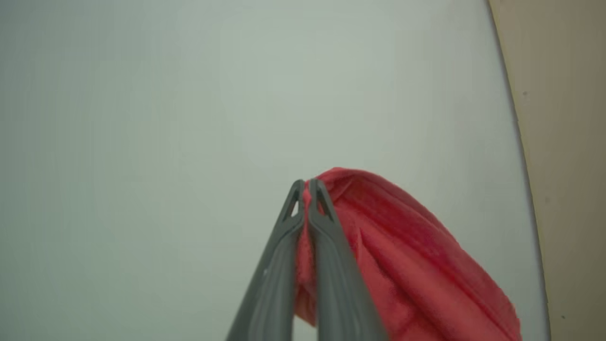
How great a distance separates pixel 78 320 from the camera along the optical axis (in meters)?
0.361

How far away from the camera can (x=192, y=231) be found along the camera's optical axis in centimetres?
44.6

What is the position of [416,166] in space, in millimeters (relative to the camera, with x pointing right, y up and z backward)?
(284, -8, -566)

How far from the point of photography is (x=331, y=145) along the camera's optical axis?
20.33 inches

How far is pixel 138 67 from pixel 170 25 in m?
0.112

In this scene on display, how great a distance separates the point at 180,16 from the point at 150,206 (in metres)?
0.397

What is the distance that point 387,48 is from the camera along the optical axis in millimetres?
584

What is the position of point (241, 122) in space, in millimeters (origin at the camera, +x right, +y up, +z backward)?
(-124, 84, -477)

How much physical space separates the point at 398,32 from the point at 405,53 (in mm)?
59

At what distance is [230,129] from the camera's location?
0.472 m

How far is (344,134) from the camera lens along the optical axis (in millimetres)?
527

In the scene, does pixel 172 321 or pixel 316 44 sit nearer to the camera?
pixel 172 321

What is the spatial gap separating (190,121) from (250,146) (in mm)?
125

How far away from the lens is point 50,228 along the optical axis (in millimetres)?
371

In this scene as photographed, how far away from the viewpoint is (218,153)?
0.462 m

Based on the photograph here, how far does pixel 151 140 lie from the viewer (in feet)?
1.438

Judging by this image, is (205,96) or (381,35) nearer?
(205,96)

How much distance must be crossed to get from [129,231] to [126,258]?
0.152ft

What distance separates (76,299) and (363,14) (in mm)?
836

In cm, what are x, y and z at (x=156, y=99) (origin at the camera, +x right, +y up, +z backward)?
(-28.3, 12.5, -44.9)
